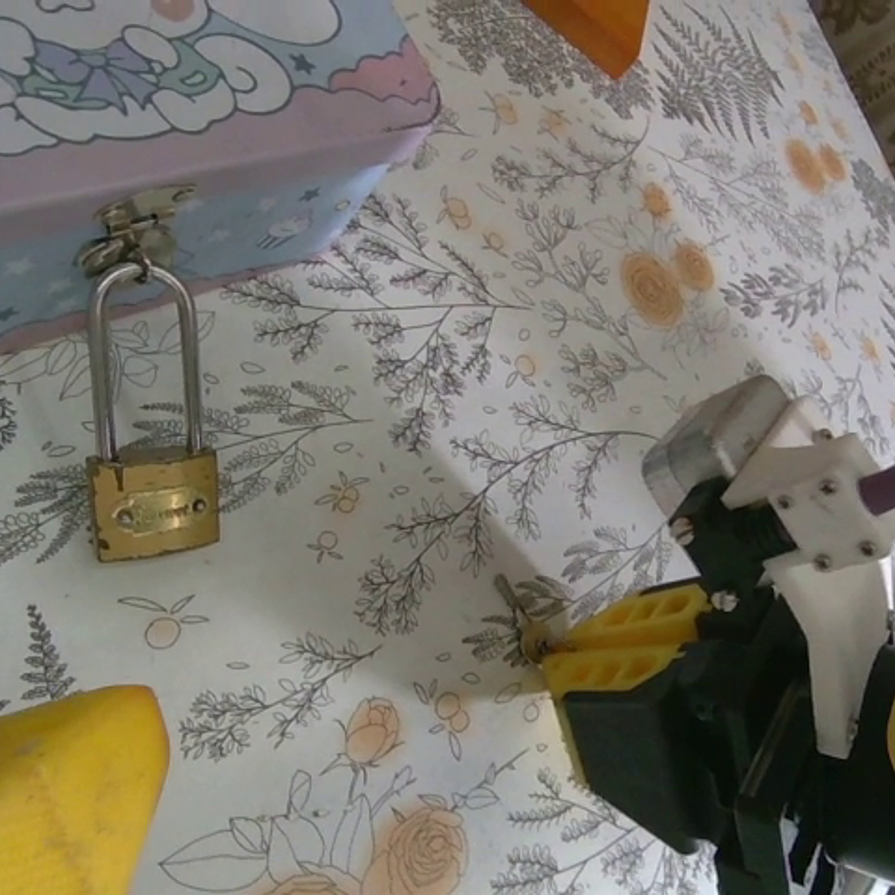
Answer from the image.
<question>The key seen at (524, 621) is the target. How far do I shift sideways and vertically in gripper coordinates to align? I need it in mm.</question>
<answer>right 2 mm / down 93 mm</answer>
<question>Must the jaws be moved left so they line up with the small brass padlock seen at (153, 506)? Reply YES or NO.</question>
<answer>YES</answer>
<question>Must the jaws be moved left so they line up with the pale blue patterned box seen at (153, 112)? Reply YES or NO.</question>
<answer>YES</answer>
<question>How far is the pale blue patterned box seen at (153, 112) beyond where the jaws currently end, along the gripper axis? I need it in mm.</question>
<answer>95 mm</answer>
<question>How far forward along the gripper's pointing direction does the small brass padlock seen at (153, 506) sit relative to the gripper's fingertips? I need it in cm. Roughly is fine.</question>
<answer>9 cm</answer>
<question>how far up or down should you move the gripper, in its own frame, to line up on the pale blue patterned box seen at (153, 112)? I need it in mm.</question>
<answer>up 69 mm</answer>
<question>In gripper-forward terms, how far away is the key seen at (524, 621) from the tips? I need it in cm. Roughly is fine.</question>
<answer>13 cm</answer>
